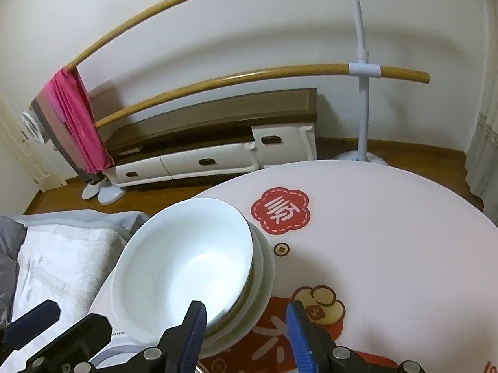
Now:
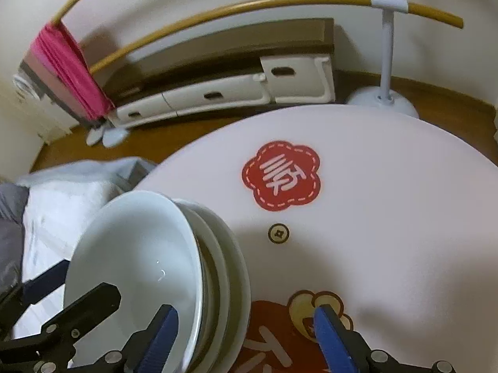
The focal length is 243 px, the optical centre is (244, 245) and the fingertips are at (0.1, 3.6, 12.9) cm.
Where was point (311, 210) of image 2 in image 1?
[305, 233]
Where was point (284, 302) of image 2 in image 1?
[289, 296]
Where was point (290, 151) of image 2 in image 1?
[287, 194]
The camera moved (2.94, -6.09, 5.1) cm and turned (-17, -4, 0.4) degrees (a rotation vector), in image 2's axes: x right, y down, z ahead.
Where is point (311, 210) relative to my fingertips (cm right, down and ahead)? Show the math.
Same point in image 1: (305, 233)
Lens distortion: small
Corrected for the turn = (305, 233) rotated by (17, 4, -0.4) degrees = (328, 156)
Disparity in y = 156 - 210 = -54 px
Pixels from centre = 156 - 245 = -89 px
Depth = (focal length * move down - pixels from centre * move ahead) / disparity = (243 * (-6.09) - (-89) * 5.1) / (-54) = (-1479.87 - (-453.9)) / (-54) = -1025.97 / (-54) = 19.0 cm
Right of the camera ≈ 5.5 cm
Down from the camera ≈ -2.8 cm
From the fingertips = (right, down, depth) - fingertips = (5.5, -2.8, 19.0) - (0.1, 3.6, 12.9) = (5.4, -6.4, 6.1) cm
Between the fingers? no
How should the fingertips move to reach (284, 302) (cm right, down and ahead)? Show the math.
Same point in image 1: (289, 296)
Lens distortion: small
Corrected for the turn = (289, 296) rotated by (17, 4, -0.4) degrees = (306, 223)
Disparity in y = 223 - 302 = -79 px
Pixels from centre = 223 - 245 = -22 px
Depth = (focal length * move down - pixels from centre * move ahead) / disparity = (243 * (-6.09) - (-22) * 5.1) / (-79) = (-1479.87 - (-112.2)) / (-79) = -1367.67 / (-79) = 17.3 cm
Right of the camera ≈ 2.9 cm
Down from the camera ≈ 4.2 cm
From the fingertips = (right, down, depth) - fingertips = (2.9, 4.2, 17.3) - (0.1, 3.6, 12.9) = (2.8, 0.6, 4.4) cm
Between the fingers? no
